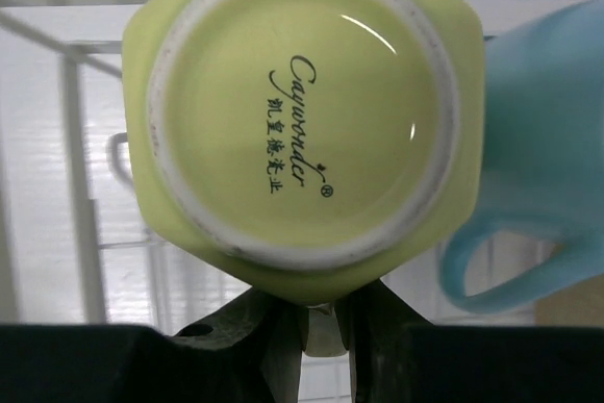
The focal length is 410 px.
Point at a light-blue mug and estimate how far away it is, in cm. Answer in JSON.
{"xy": [575, 170], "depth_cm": 9.7}
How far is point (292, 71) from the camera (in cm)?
7.8
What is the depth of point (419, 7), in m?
0.07
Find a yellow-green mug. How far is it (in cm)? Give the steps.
Pixel: (304, 93)
Edges: (128, 131), (481, 131)
Apparent span = 481 - 128 = 353 px
True span ≈ 6.9 cm
Depth = focal length · true span / apparent span = 410 · 6.9 / 353 = 8.0 cm
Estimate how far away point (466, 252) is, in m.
0.17
